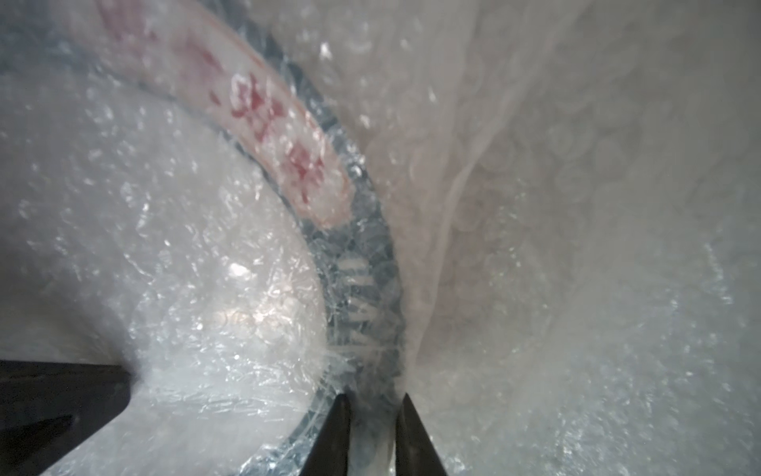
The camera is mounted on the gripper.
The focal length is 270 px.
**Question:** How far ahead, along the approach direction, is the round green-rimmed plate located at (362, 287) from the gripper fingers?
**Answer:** Around 0.019 m forward.

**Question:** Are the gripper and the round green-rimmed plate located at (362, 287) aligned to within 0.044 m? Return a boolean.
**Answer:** True

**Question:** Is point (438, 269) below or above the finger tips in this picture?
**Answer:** Point (438, 269) appears above the finger tips in the picture.

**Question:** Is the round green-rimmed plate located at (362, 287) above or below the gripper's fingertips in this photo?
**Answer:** In the photo, the round green-rimmed plate located at (362, 287) is above the gripper's fingertips.

